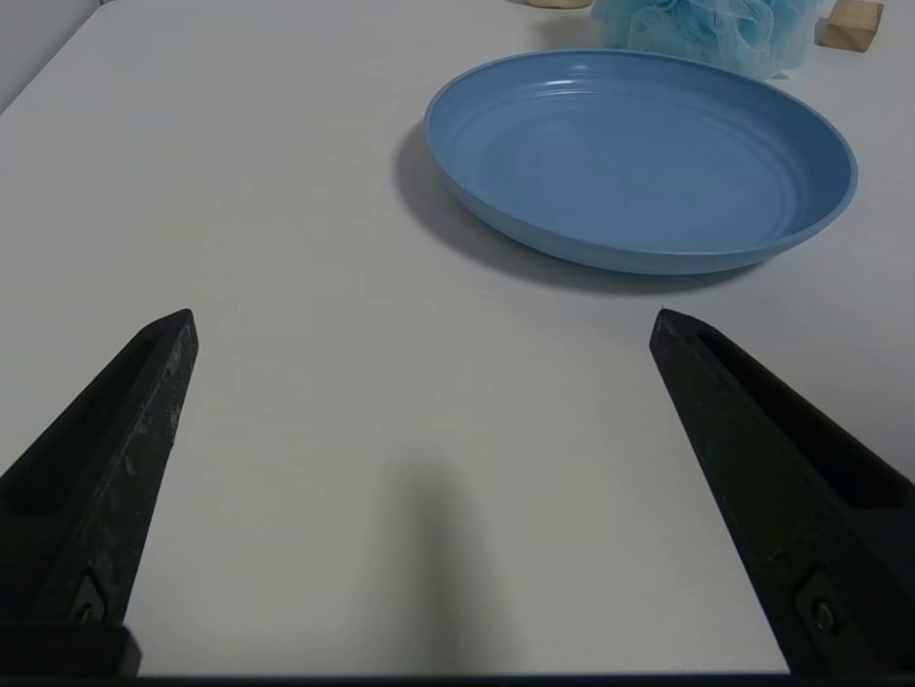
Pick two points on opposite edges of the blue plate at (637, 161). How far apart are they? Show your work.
Real size ≈ 19.2 cm
Edges: (427, 132), (852, 193)
Size in pixels = √((852 − 427)² + (193 − 132)²) = 429 px
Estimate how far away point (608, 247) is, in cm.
24.9
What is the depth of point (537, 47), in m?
0.45
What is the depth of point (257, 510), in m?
0.20
